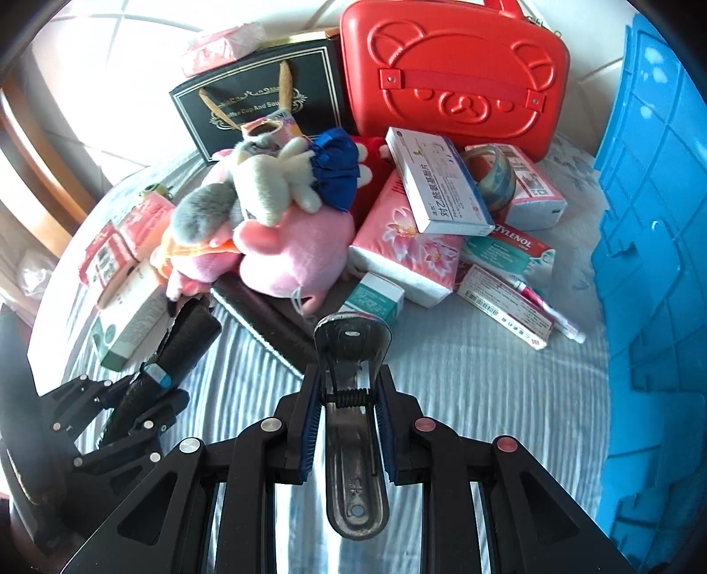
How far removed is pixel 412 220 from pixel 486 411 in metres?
0.170

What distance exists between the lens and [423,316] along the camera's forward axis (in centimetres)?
23.9

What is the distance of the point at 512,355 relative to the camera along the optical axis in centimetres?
21.0

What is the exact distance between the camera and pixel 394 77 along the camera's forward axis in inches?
9.35

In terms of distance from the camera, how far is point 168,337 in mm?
172

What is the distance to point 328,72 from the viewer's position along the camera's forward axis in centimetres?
27.7

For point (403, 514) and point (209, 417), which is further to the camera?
point (209, 417)

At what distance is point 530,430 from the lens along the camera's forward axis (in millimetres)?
177

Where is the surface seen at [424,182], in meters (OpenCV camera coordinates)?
(0.062, -0.097, 0.201)

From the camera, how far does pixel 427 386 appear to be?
0.694 feet

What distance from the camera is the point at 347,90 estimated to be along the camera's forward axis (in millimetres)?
305

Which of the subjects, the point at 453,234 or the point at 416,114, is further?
the point at 416,114

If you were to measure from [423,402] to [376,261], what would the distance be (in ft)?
0.395

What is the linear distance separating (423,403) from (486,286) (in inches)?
4.62

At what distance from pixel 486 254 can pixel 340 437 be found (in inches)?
8.68

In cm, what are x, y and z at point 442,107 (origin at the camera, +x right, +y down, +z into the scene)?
(11.6, -24.0, 25.9)

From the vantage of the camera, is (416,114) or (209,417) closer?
(209,417)

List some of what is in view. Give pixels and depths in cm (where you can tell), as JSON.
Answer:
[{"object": "metal clip", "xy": [351, 353], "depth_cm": 12.5}, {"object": "blue container", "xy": [654, 265]}]
